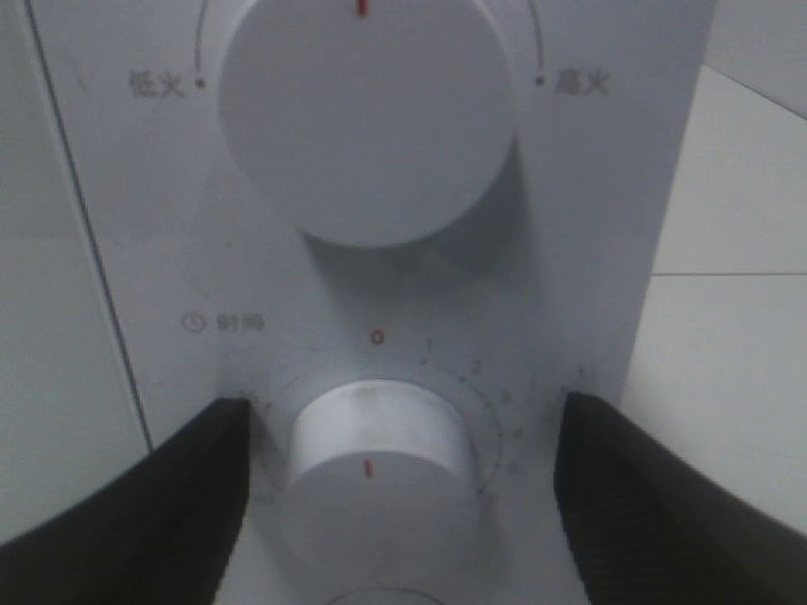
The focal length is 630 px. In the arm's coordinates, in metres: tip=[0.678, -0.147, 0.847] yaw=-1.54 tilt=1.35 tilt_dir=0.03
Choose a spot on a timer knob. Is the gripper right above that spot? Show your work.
Timer knob: pixel (371, 474)
Going straight down, the gripper lands at: (404, 441)
Gap right in the image ≈ -0.006 m
Gap up in the image ≈ -0.012 m
Image right, in the arm's axes = (cos(yaw), sin(yaw)) = (cos(-1.54), sin(-1.54)) = (0.031, -1.000)
Image up, in the arm's axes = (-sin(yaw), cos(yaw)) = (1.000, 0.031)
Move = gap right × image right + gap up × image up = -0.006 × (0.031, -1.000) + (-0.012) × (1.000, 0.031) = (-0.012, 0.006) m
Goal = tip + move = (0.678, -0.147) + (-0.012, 0.006) = (0.666, -0.141) m
Length of the move = √((-0.012)² + 0.006²) = 0.013 m
Lined up (within 0.02 m)? 0.013 < 0.02, so yes
